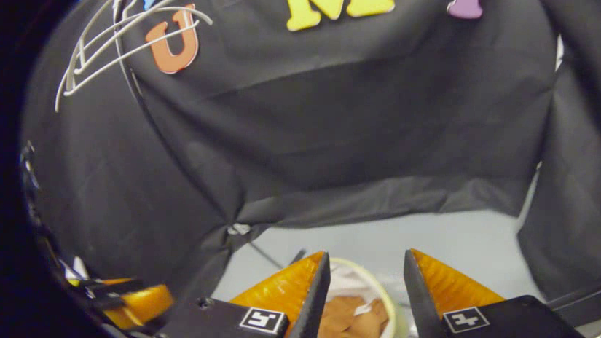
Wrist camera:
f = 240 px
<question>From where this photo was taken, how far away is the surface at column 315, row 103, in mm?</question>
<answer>about 836 mm</answer>
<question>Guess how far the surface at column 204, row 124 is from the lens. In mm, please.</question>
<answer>about 942 mm</answer>
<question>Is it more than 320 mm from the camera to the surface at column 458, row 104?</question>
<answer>yes</answer>
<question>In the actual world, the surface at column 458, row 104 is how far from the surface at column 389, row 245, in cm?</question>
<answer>about 80.3 cm</answer>
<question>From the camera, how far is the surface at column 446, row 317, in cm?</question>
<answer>about 5.7 cm</answer>
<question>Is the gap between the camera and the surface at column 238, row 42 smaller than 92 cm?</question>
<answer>yes</answer>
